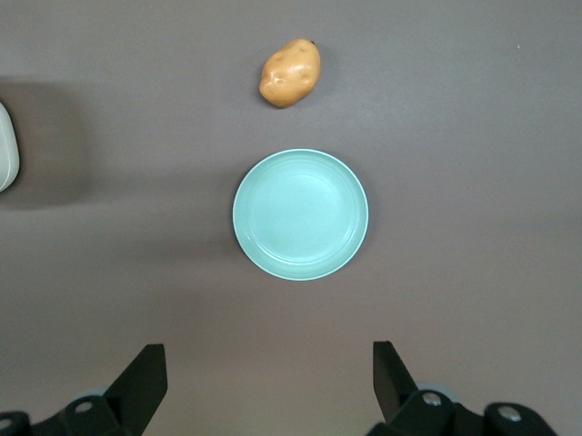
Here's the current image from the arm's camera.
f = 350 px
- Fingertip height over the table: 0.382 meters
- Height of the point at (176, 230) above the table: 0.000 meters
